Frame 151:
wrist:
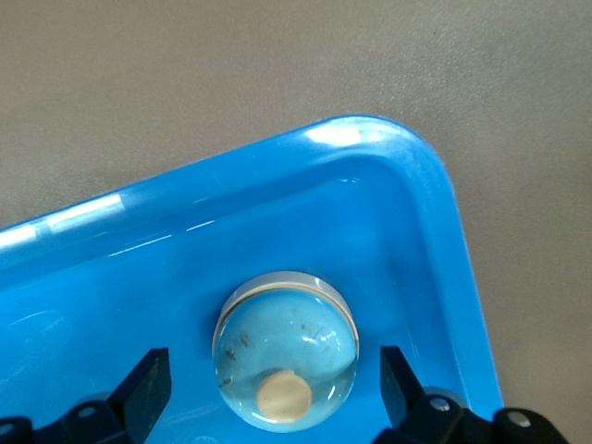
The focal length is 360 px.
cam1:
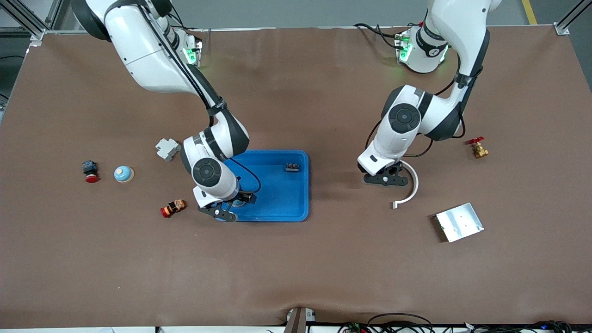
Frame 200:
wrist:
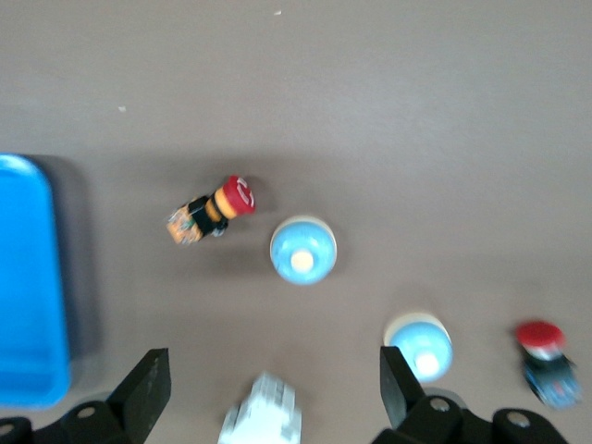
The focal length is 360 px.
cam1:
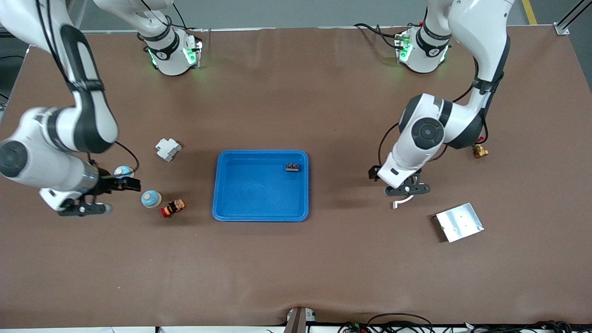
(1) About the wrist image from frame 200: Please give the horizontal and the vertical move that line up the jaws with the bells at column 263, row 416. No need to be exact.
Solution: 22 mm left and 157 mm down in the gripper's frame.
